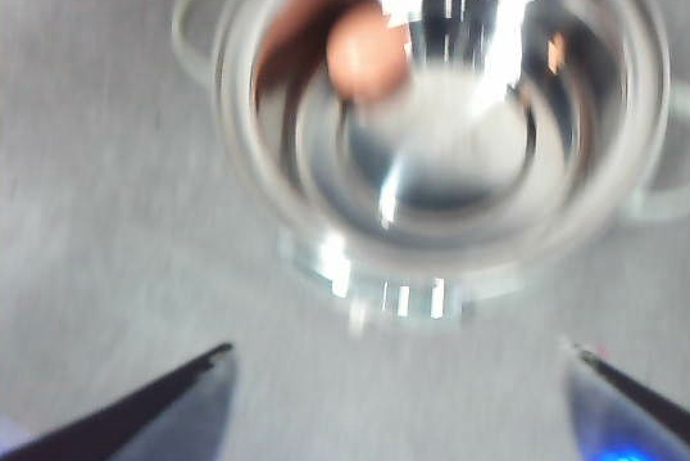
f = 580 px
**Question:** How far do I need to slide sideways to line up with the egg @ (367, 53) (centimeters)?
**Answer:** 3 cm to the left

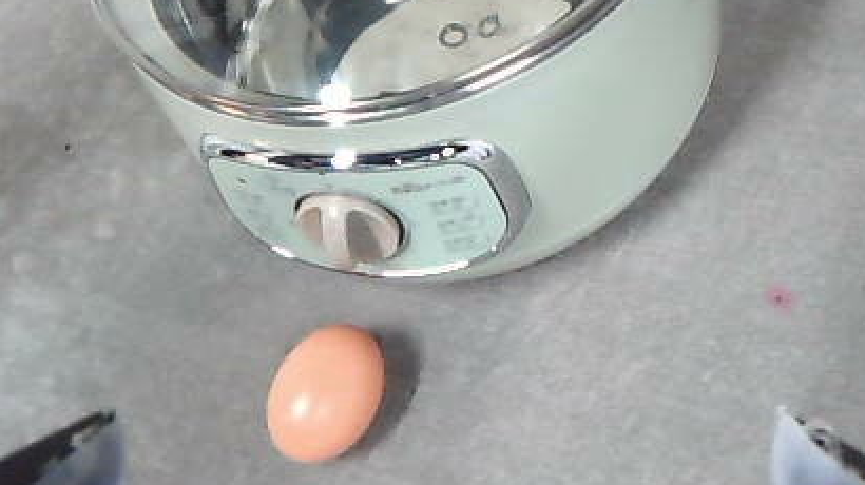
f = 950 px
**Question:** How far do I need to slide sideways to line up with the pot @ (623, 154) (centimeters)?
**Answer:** 6 cm to the right

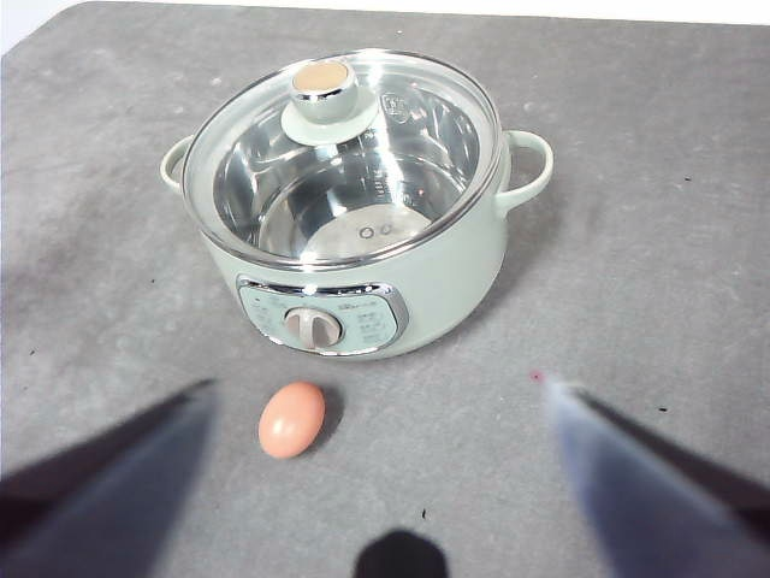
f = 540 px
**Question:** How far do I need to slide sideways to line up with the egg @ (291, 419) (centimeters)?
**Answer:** 7 cm to the left

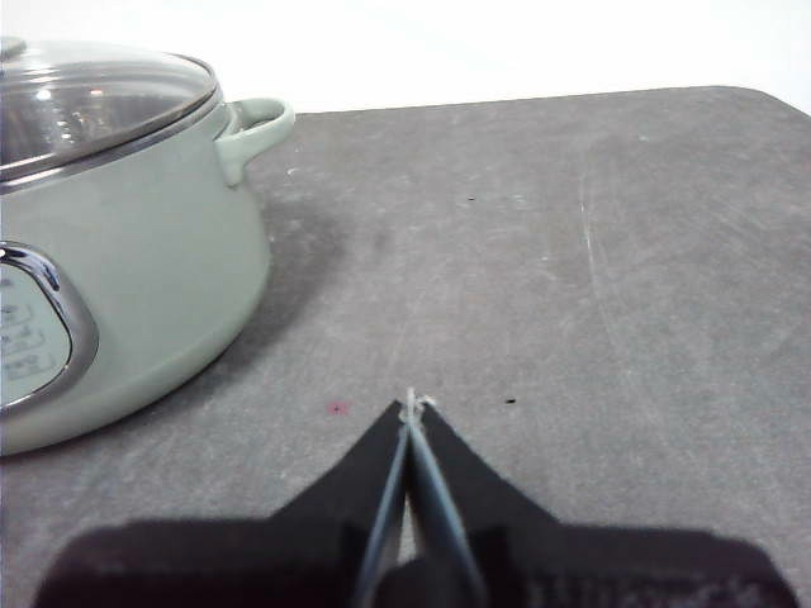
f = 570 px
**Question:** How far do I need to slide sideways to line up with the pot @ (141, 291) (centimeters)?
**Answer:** 12 cm to the left

